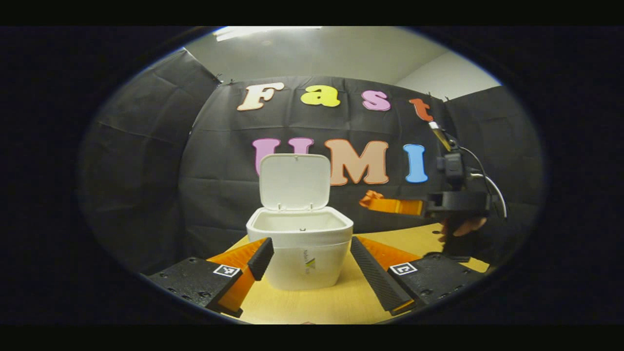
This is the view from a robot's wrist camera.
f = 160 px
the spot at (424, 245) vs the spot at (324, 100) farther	the spot at (324, 100)
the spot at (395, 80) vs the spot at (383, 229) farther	the spot at (395, 80)
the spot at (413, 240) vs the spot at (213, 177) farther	the spot at (213, 177)
